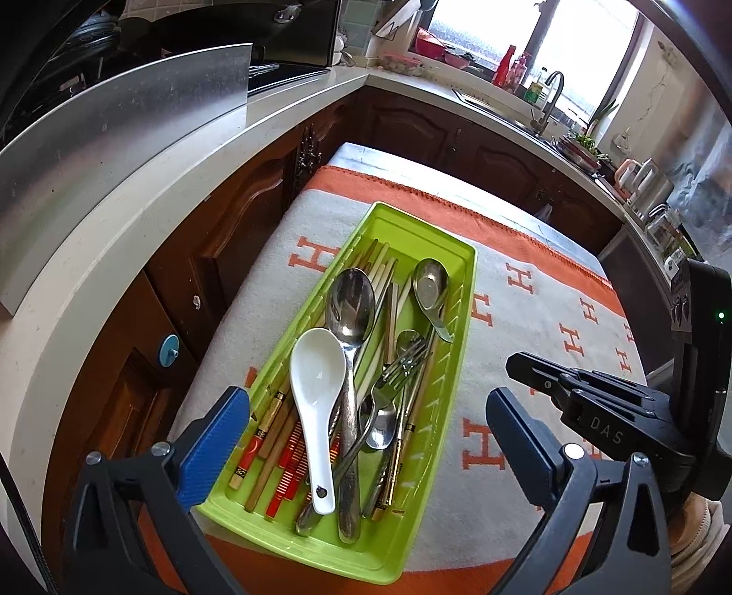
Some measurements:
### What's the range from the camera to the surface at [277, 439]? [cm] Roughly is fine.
16 centimetres

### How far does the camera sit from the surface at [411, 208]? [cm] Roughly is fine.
36 centimetres

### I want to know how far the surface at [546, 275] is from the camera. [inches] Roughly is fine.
15 inches

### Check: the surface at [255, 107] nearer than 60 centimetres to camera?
yep

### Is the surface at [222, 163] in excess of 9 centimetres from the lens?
yep

